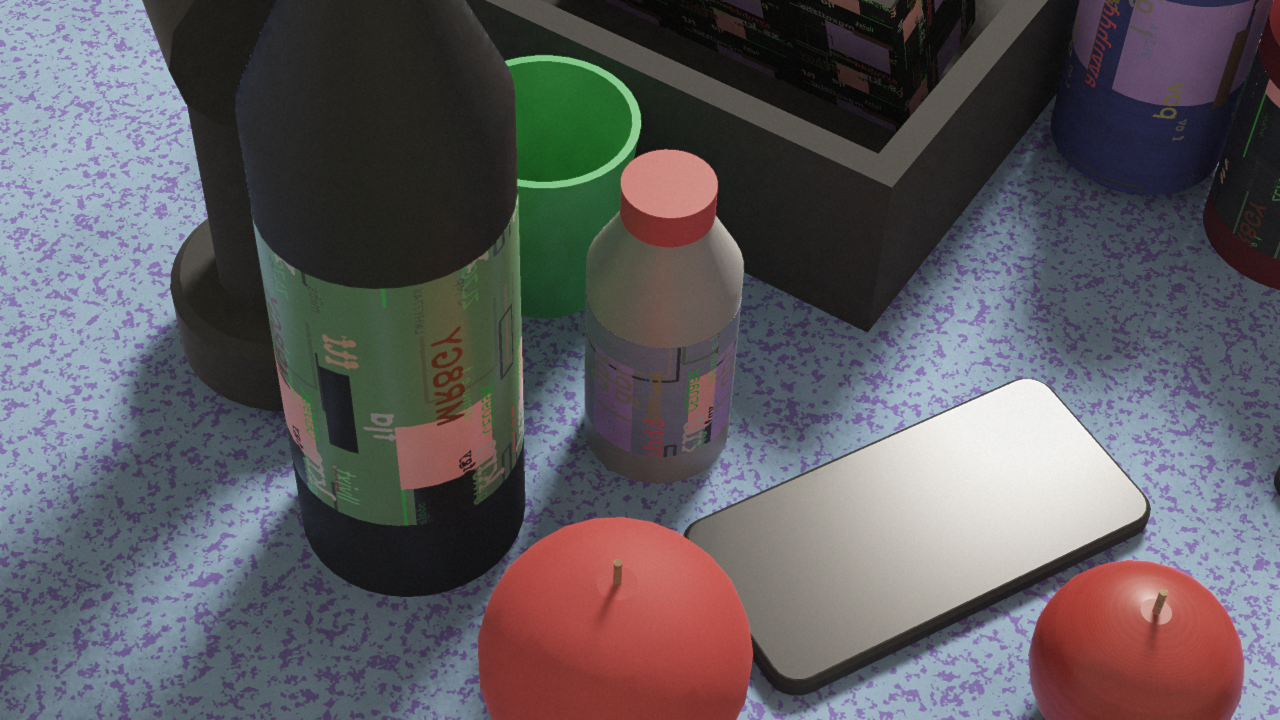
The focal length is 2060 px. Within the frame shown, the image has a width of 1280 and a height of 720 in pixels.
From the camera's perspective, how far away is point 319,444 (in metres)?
0.628

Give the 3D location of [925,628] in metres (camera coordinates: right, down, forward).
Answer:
(0.093, 0.087, 0.667)

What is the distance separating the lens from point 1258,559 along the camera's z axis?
2.287 feet

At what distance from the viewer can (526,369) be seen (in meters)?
0.743

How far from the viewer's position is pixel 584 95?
74.1cm

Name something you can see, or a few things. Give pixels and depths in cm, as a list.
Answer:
- phone [918,532]: 69.0 cm

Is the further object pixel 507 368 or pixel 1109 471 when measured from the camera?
pixel 1109 471

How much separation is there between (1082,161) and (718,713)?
31.3 centimetres

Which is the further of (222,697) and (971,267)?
(971,267)

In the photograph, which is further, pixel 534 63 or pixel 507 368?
pixel 534 63

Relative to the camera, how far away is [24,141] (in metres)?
0.812

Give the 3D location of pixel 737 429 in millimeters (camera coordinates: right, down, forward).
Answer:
(34, 25, 728)

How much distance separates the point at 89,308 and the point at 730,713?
0.990ft

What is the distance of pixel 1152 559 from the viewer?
696 mm

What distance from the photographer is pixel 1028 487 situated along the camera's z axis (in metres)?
0.704

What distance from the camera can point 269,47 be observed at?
1.754 ft

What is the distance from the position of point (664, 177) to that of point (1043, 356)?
7.48 inches

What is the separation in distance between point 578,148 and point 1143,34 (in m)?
0.209
